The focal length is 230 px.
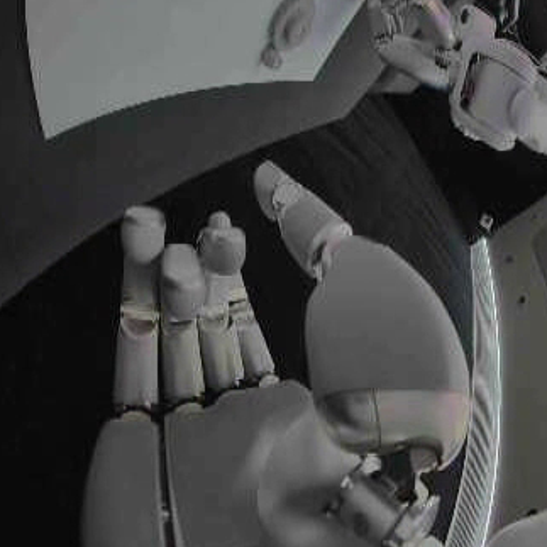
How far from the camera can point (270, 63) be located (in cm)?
21.1

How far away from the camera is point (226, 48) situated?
0.563ft

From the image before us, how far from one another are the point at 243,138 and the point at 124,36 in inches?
10.67

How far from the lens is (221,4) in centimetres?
12.8

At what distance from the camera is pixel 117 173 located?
0.197m

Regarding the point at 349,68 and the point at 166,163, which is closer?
the point at 166,163

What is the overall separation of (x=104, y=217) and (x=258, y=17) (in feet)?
0.808

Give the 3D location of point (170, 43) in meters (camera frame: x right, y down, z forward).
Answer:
(-0.081, -0.140, 0.128)

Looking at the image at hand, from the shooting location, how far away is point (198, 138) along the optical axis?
26.7 centimetres

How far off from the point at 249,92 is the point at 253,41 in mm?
79

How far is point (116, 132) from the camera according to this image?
15.9 cm

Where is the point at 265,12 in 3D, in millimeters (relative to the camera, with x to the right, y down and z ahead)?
(-10, -200, 162)

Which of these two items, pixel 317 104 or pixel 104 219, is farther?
pixel 317 104

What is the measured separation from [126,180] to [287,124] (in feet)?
1.134

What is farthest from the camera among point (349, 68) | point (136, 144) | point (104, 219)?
point (349, 68)

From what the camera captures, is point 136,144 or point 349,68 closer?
point 136,144

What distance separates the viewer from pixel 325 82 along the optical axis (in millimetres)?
396

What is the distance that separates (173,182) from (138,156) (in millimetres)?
82

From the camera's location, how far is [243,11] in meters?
0.146

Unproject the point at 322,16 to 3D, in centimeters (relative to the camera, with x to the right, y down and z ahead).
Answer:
(6.1, -26.0, 21.0)

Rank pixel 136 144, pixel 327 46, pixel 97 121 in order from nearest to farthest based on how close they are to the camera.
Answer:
1. pixel 97 121
2. pixel 136 144
3. pixel 327 46

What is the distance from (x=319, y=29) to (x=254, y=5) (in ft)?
0.439

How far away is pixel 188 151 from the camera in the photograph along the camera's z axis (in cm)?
27.3
